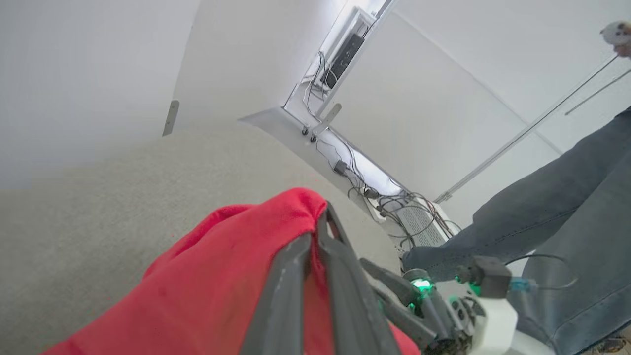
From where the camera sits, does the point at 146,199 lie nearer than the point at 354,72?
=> Yes
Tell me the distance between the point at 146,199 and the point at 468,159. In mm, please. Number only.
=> 1390
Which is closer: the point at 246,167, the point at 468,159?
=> point at 246,167
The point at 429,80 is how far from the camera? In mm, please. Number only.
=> 1165
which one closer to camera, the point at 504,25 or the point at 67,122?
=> point at 67,122
